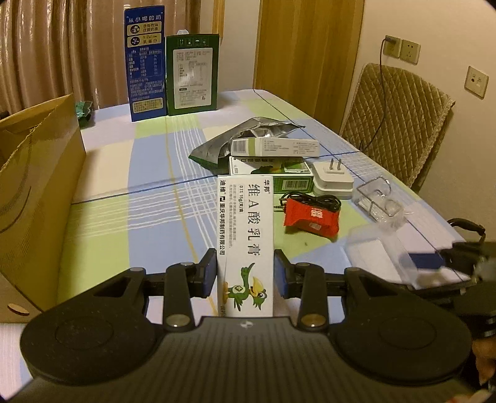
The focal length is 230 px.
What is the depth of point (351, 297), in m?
0.074
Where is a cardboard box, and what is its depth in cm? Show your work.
Pixel: (245, 221)
Endpoints: (217, 246), (273, 245)
Size in the image = sqrt((273 - 217)^2 + (246 - 245)^2) = 56 px
Physical size ≈ 3.6 cm
Distance from the camera = focal length * physical size / size in the image = 230 * 3.6 / 56 = 14.8 cm
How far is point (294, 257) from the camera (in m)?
0.234
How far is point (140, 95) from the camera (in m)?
0.458
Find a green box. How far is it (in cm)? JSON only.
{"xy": [192, 55], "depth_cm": 44.1}
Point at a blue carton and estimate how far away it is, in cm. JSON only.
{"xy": [143, 23], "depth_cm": 35.0}
